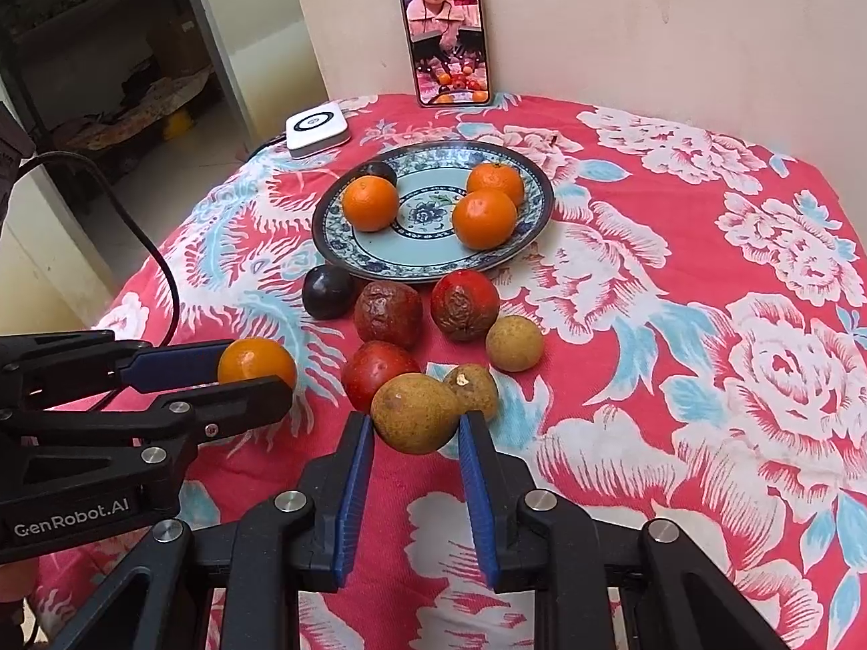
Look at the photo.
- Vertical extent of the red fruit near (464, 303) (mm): 28
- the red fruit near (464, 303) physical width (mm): 29
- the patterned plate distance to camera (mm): 233
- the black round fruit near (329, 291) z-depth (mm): 199
